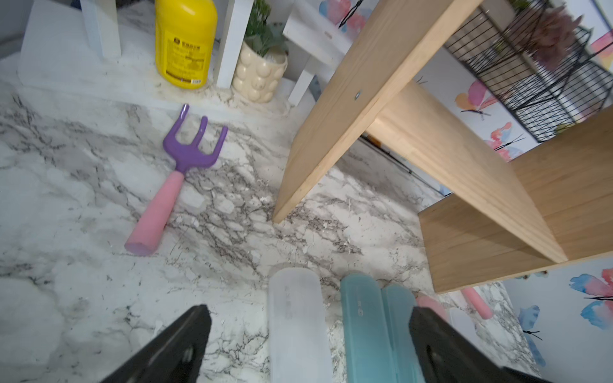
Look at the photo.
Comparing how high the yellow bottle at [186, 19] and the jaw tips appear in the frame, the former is higher.
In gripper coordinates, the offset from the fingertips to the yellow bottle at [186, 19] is 16 cm left, 15 cm up and 28 cm forward.
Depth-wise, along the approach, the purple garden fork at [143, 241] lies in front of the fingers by 11 cm.
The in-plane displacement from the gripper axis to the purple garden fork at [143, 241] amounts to 17 cm left and 5 cm down.
